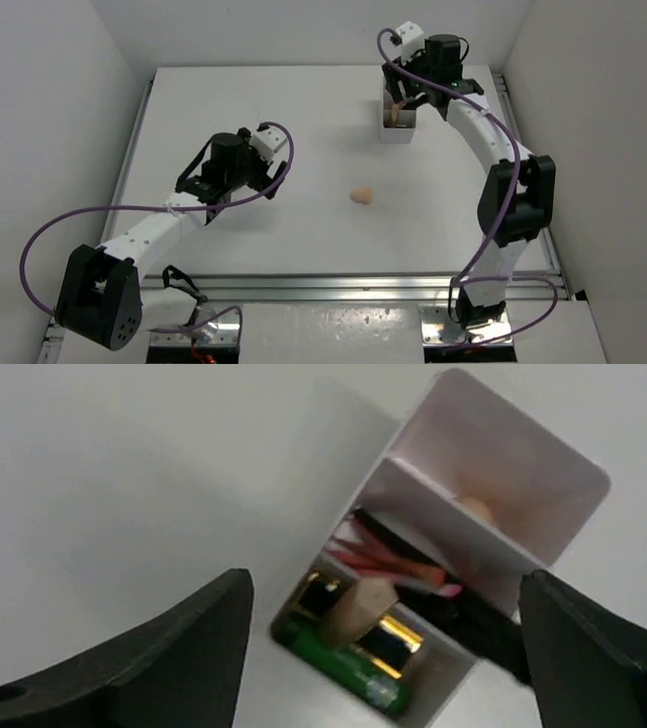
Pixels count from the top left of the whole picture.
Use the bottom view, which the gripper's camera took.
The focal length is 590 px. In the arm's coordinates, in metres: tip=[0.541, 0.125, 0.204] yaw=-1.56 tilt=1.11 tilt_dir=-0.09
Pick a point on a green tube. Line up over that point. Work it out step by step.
Green tube: at (355, 674)
Spot straight below the gripper: (333, 613)
Offset right in the picture ≈ 0.017 m
Offset up in the picture ≈ -0.030 m
Picture right, in the arm's axes = (cos(yaw), sin(yaw)) = (cos(-1.56), sin(-1.56)) = (0.011, -1.000)
Picture up, in the arm's axes = (-sin(yaw), cos(yaw)) = (1.000, 0.011)
Move = offset right * picture right + offset up * picture up = 0.017 * (0.011, -1.000) + (-0.030) * (1.000, 0.011) = (-0.030, -0.017) m
New position = tip + move = (0.541, 0.125) + (-0.030, -0.017) = (0.511, 0.108) m
Distance to move = sqrt((-0.030)^2 + (-0.017)^2) = 0.034 m
Lined up to begin with (within 0.02 m)? 0.034 >= 0.02, so no
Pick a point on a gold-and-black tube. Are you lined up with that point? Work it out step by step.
Gold-and-black tube: at (388, 641)
Spot straight below the gripper: (333, 613)
Offset right in the picture ≈ 0.037 m
Offset up in the picture ≈ -0.012 m
Picture right, in the arm's axes = (cos(yaw), sin(yaw)) = (cos(-1.56), sin(-1.56)) = (0.011, -1.000)
Picture up, in the arm's axes = (-sin(yaw), cos(yaw)) = (1.000, 0.011)
Move = offset right * picture right + offset up * picture up = 0.037 * (0.011, -1.000) + (-0.012) * (1.000, 0.011) = (-0.012, -0.037) m
New position = tip + move = (0.541, 0.125) + (-0.012, -0.037) = (0.529, 0.088) m
Distance to move = sqrt((-0.012)^2 + (-0.037)^2) = 0.039 m
Lined up (within 0.02 m)? 0.039 >= 0.02, so no
